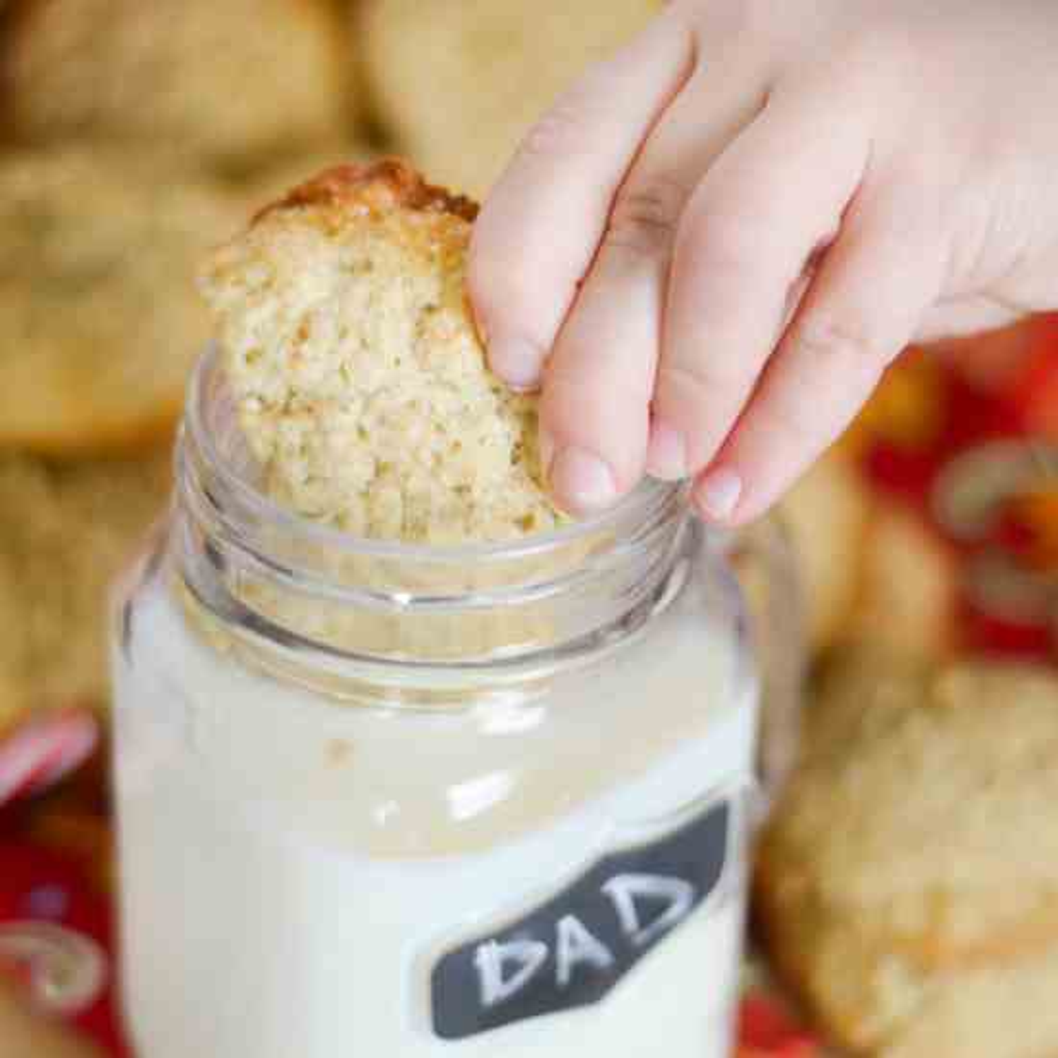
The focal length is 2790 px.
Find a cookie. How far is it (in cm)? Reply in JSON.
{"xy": [372, 366], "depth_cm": 35.8}
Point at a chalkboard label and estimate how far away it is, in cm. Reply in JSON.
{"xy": [581, 933], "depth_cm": 38.6}
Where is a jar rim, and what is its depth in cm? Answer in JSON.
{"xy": [399, 551], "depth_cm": 35.8}
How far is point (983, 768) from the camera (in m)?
0.474
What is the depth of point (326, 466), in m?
0.363
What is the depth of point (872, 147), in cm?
35.9
